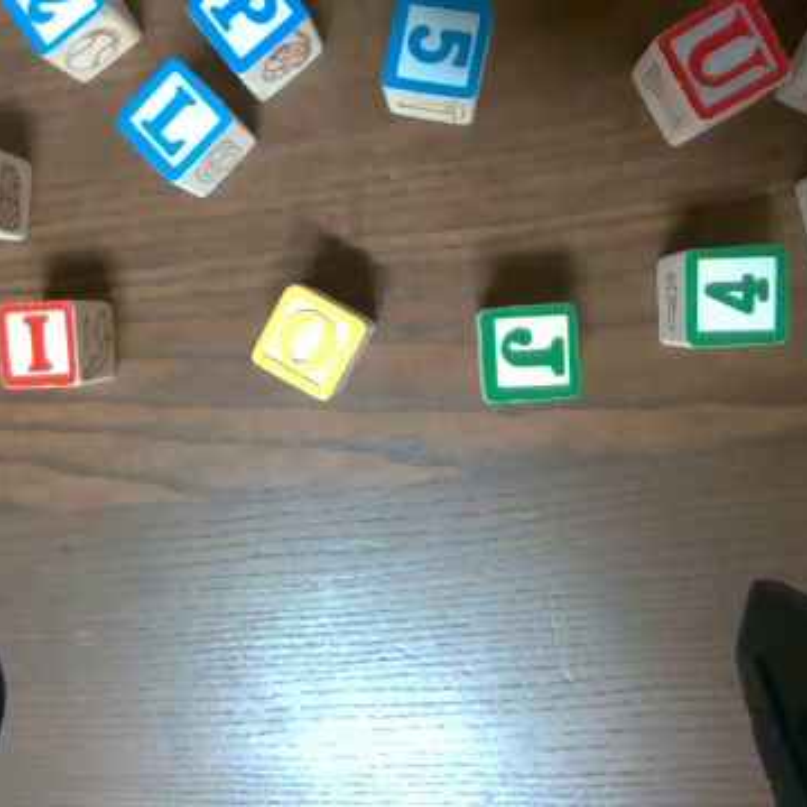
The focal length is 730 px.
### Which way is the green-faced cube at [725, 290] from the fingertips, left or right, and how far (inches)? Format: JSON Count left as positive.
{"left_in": -5}

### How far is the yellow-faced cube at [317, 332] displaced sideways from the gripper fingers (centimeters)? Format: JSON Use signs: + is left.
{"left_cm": 1}

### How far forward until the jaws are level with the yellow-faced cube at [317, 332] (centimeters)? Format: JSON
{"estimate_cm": 15}

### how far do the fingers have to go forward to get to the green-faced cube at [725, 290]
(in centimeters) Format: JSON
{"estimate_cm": 14}

